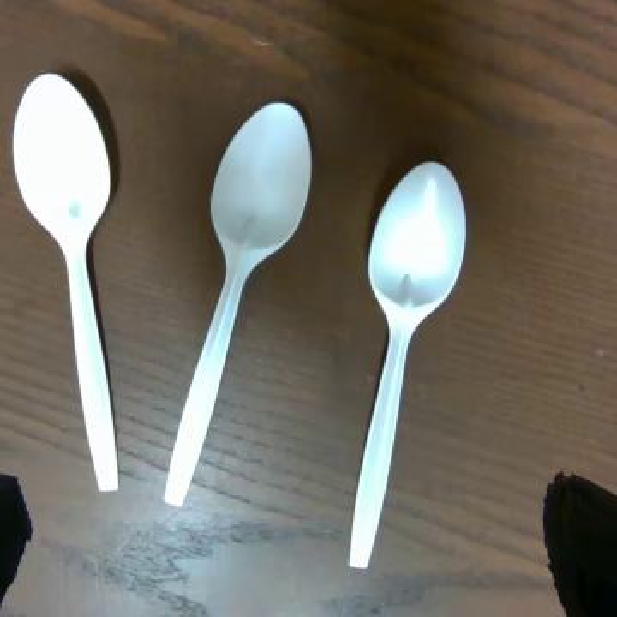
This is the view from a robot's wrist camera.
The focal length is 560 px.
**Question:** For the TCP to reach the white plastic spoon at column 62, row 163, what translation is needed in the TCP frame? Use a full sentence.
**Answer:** The arm brings its fingertips to the white plastic spoon at column 62, row 163 by translating the gripper 0.086m left, 0.027m up and 0.154m forward.

